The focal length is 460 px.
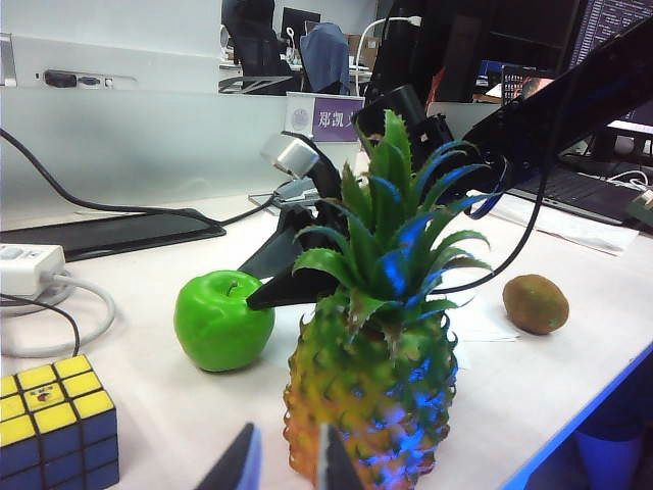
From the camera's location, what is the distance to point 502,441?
13.69 inches

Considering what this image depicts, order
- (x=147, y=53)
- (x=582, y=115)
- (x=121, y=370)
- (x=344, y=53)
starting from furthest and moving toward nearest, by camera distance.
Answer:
1. (x=344, y=53)
2. (x=147, y=53)
3. (x=121, y=370)
4. (x=582, y=115)

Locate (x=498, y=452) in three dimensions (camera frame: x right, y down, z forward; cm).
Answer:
(11.8, 14.9, 33.6)

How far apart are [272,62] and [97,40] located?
189.5cm

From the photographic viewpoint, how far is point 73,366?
28.2 centimetres

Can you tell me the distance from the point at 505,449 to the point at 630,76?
274 mm

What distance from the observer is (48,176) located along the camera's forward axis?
51.3 cm

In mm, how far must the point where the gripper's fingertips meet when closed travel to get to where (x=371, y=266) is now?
140

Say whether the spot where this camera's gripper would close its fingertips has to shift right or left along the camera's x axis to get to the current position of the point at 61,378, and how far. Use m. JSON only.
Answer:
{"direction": "left", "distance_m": 0.150}

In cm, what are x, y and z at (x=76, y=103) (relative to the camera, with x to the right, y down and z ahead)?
(-33.2, -18.3, 59.7)

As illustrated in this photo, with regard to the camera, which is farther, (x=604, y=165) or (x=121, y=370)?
(x=604, y=165)

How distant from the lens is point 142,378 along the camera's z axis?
36.2cm

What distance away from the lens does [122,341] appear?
40.1 cm

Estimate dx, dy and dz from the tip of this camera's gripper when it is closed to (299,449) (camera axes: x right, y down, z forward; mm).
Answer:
(-12, 81, 177)

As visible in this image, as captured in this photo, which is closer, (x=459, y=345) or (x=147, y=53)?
(x=459, y=345)

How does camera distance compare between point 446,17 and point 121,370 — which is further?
point 446,17

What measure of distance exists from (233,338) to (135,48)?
23.83 inches

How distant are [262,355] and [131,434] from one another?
0.122m

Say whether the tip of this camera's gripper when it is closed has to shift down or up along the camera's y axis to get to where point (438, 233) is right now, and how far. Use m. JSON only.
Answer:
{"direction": "up", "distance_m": 0.044}

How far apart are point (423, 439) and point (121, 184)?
0.588 metres

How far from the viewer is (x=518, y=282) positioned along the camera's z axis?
502mm

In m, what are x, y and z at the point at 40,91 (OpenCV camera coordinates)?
(-0.359, -0.188, 0.565)

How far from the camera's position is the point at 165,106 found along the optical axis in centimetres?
67.3

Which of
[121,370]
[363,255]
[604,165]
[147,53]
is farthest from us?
[604,165]

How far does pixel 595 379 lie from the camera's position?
43.3 cm

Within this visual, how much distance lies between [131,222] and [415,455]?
50.8 centimetres

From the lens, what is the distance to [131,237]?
581 millimetres
